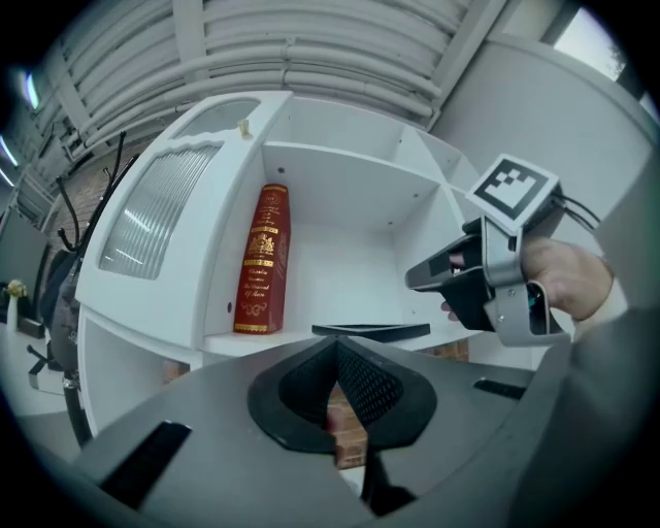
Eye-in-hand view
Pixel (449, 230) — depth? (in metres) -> 0.276 metres
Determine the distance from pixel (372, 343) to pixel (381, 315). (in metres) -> 0.347 metres
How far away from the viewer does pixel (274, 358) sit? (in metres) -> 0.073 metres
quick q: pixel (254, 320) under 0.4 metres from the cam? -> Yep
